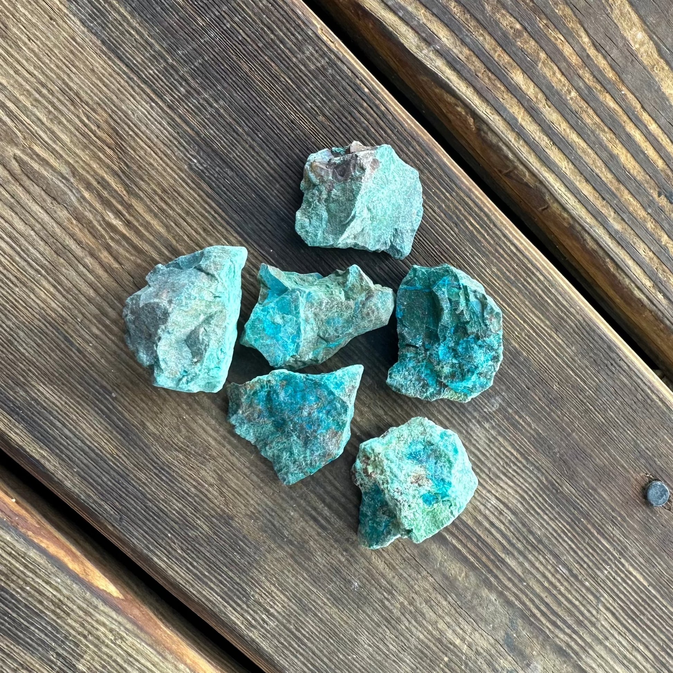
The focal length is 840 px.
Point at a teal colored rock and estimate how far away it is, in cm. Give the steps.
Location: (313, 313)
Endpoints: (243, 331), (394, 295)
Apparent size = √((394 − 243)² + (331 − 295)²) = 155 px
True size ≈ 4.3 cm
Distance = focal length × true size / apparent size = 840 × 4.3 / 155 = 23.3 cm
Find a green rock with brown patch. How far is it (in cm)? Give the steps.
Location: (361, 200)
Endpoints: (301, 190), (421, 211)
Apparent size = √((421 − 301)² + (211 − 190)²) = 122 px
True size ≈ 3.4 cm
Distance = focal length × true size / apparent size = 840 × 3.4 / 122 = 23.4 cm
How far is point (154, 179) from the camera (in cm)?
23.4
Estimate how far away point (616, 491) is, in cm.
26.0
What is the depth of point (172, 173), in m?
0.23
